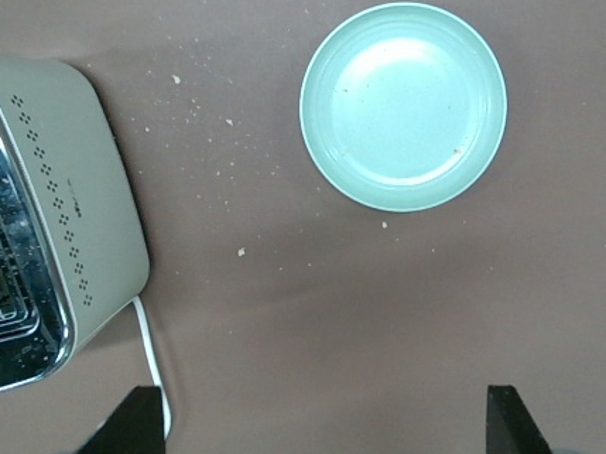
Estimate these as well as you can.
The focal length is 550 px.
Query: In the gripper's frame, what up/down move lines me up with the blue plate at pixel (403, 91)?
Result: 126 millimeters up
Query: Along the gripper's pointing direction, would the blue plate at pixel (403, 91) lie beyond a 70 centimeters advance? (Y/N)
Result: N
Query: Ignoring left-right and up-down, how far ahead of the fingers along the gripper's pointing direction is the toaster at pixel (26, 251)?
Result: 215 millimeters
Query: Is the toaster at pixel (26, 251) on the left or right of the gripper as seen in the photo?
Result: left
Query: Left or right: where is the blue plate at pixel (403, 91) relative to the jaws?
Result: right
